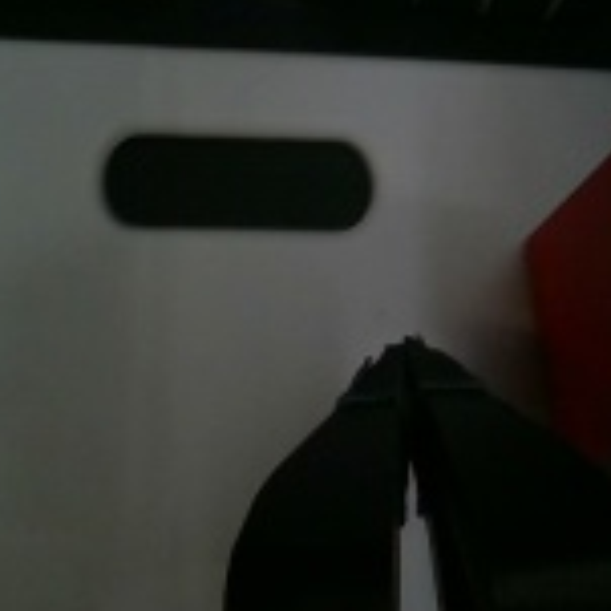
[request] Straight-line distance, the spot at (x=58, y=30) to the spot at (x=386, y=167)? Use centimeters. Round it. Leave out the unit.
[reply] 12
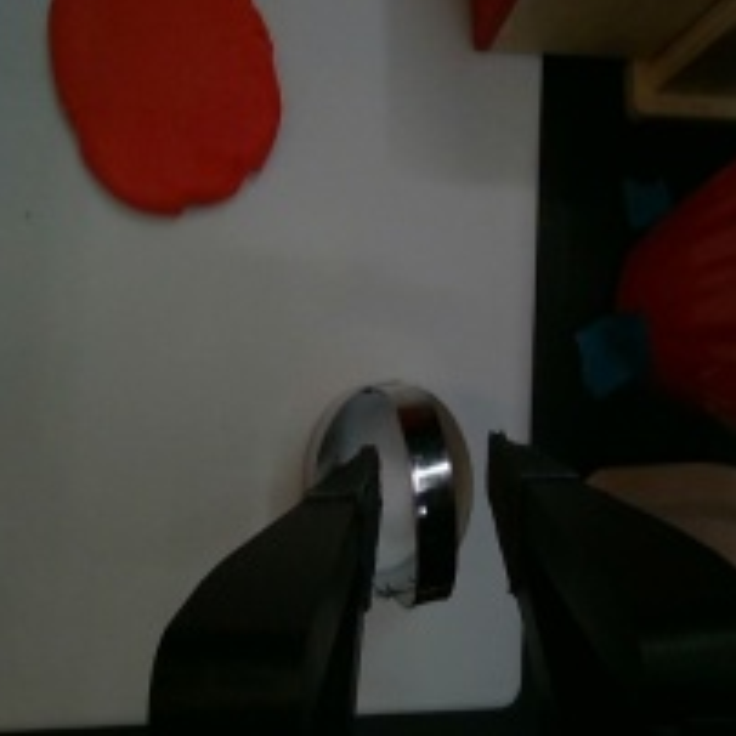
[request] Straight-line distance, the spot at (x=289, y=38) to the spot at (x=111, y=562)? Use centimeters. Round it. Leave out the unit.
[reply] 15
